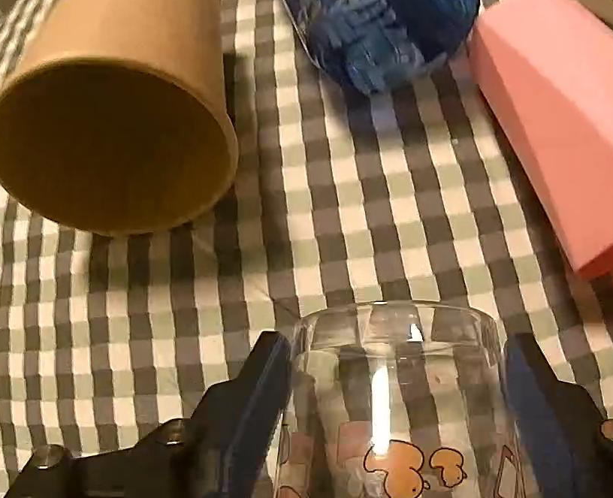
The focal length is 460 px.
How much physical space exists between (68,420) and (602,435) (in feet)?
0.579

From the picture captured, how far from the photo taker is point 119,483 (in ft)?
0.241

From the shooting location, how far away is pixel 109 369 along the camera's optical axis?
0.529 ft

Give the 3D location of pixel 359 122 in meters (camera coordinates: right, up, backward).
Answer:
(0.020, 0.051, -0.180)

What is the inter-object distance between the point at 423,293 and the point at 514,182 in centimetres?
5.7

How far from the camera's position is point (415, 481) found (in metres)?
0.083

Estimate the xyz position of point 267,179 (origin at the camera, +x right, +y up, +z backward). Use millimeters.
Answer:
(-16, 26, -177)

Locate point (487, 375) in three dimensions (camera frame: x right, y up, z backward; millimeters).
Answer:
(42, -30, -100)

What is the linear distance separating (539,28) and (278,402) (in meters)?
0.138

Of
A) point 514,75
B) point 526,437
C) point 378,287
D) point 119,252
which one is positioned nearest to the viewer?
point 526,437

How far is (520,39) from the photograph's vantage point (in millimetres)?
129

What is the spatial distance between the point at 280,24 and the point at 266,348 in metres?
0.165

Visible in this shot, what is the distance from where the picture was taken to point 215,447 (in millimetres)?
78

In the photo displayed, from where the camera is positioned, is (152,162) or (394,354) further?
(152,162)

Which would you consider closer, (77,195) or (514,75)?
(514,75)

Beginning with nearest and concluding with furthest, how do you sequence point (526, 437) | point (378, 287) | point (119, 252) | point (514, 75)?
point (526, 437) < point (514, 75) < point (378, 287) < point (119, 252)

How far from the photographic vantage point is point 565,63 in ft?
0.383

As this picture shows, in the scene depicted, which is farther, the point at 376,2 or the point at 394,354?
the point at 376,2

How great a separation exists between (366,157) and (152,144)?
90mm

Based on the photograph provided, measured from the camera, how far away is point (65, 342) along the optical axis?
0.551 feet

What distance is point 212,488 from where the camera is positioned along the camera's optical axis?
0.232 ft

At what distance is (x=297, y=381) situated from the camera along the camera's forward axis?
10.9 centimetres

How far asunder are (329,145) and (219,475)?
0.441 ft
